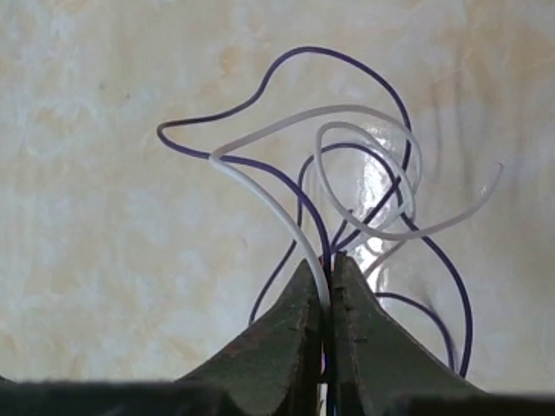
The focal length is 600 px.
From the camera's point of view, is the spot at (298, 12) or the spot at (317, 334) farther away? the spot at (298, 12)
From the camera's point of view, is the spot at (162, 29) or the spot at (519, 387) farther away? the spot at (162, 29)
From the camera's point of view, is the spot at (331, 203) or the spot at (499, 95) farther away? the spot at (331, 203)
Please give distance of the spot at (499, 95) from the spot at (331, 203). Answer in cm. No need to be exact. about 8 cm
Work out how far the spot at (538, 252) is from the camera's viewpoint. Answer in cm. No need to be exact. about 19 cm
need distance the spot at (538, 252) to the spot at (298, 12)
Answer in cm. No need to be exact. about 14 cm
